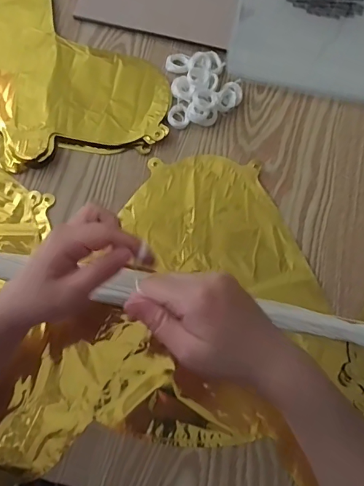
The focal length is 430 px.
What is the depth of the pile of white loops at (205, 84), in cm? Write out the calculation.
Edge pixels: (171, 89), (242, 89)
Real span ~ 7.8 cm
Span in the image = 242 - 171 = 71 px
Distance = focal length * real span / span in the image = 430 * 7.8 / 71 = 47.2 cm
